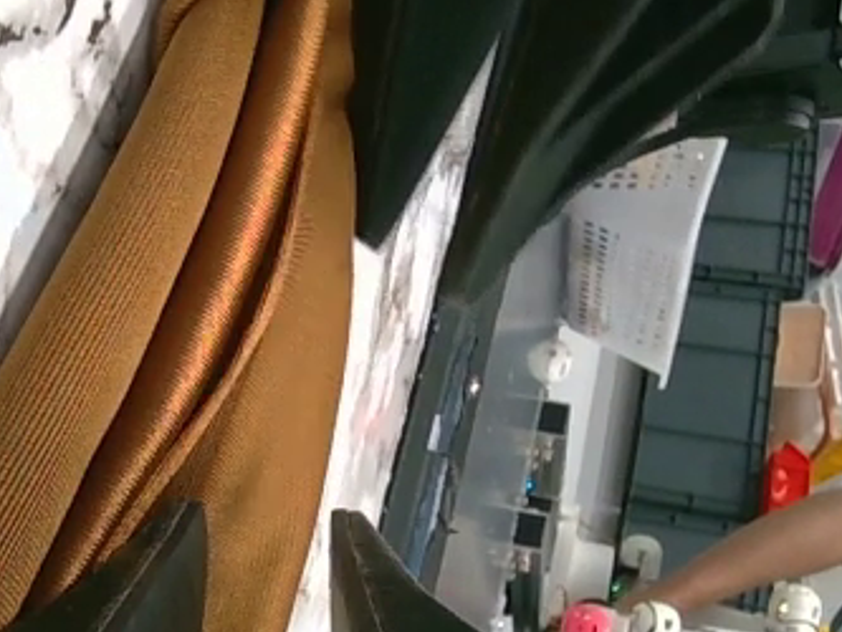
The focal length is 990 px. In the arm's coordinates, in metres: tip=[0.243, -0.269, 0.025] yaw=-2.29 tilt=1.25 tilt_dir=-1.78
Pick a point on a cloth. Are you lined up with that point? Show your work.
Cloth: pixel (173, 367)
Going straight down, the gripper lands at: (233, 528)
Error right in the picture ≈ -0.014 m
Error up in the picture ≈ 0.031 m
Picture right, in the arm's axes = (cos(yaw), sin(yaw)) = (cos(-2.29), sin(-2.29)) = (-0.659, -0.752)
Picture up, in the arm's axes = (-sin(yaw), cos(yaw)) = (0.752, -0.659)
Move = error right × picture right + error up × picture up = -0.014 × (-0.659, -0.752) + 0.031 × (0.752, -0.659) = (0.033, -0.010) m
Goal = tip + move = (0.243, -0.269) + (0.033, -0.010) = (0.276, -0.279) m
Length of the move = √(0.033² + (-0.010)²) = 0.034 m
Lined up (within 0.02 m)? 0.034 ≥ 0.02, so no
